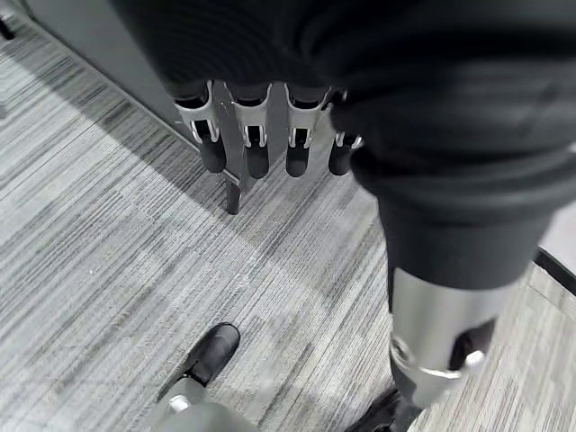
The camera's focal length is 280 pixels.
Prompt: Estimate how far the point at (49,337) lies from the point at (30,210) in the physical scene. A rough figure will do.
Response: around 26 cm

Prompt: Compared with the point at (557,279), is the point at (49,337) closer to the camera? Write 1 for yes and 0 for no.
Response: 1

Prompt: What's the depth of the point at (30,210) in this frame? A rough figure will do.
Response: around 57 cm

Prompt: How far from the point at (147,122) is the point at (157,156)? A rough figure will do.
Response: around 9 cm

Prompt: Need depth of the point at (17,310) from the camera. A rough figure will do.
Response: around 52 cm

